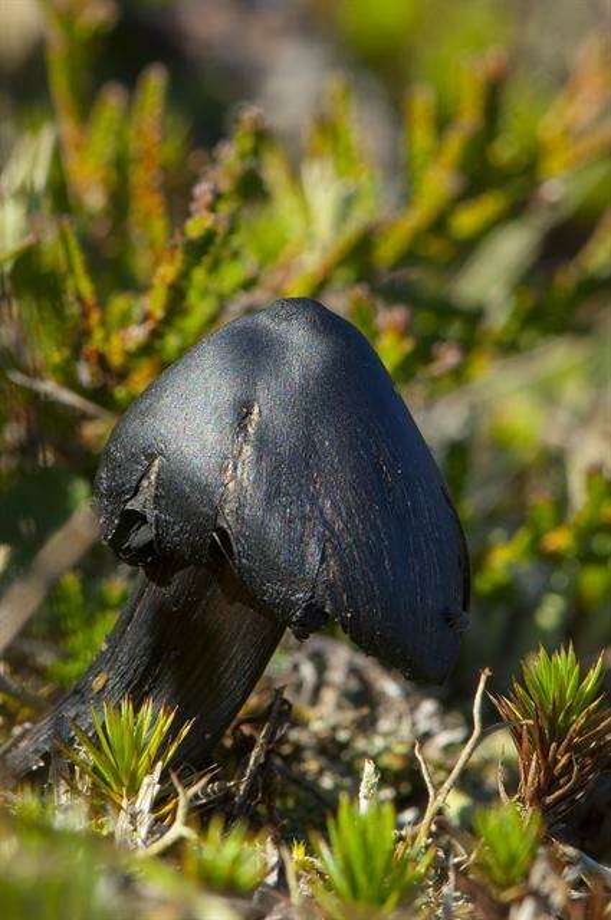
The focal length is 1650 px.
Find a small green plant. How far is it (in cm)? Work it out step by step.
Position in the image: (125, 748)
Endpoints: (88, 776), (174, 710)
Size in the image = sqrt((174 - 88)^2 + (776 - 710)^2) = 108 px
Real size: about 1.2 cm
Distance from the camera = focal length * real size / size in the image = 1650 * 1.2 / 108 = 18.3 cm
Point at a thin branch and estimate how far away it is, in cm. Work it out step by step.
Position in the image: (457, 766)
Endpoints: (419, 847), (490, 672)
Size in the image = sqrt((490 - 419)^2 + (847 - 672)^2) = 189 px
Real size: about 2.1 cm
Distance from the camera = focal length * real size / size in the image = 1650 * 2.1 / 189 = 18.3 cm
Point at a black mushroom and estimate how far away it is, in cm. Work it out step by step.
Position in the image: (268, 523)
Endpoints: (22, 774), (380, 364)
Size in the image = sqrt((380 - 22)^2 + (774 - 364)^2) = 544 px
Real size: about 6.0 cm
Distance from the camera = focal length * real size / size in the image = 1650 * 6.0 / 544 = 18.2 cm
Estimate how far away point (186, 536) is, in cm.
18.1
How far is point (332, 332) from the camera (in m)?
0.186
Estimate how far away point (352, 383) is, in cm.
18.3
